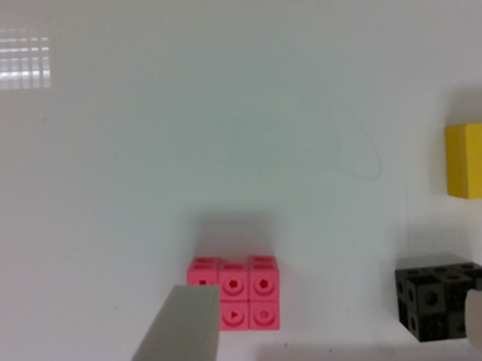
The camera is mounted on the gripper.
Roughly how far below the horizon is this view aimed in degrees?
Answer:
Around 87°
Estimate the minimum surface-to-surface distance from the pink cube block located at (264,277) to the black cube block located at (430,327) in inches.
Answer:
Around 3.4 inches
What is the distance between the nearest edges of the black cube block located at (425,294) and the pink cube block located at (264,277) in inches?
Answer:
Around 3.3 inches
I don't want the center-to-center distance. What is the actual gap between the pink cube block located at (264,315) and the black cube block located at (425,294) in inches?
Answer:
Around 3.3 inches
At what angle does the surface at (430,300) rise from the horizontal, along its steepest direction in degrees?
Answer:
Around 4°
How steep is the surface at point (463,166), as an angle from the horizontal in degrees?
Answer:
Around 88°
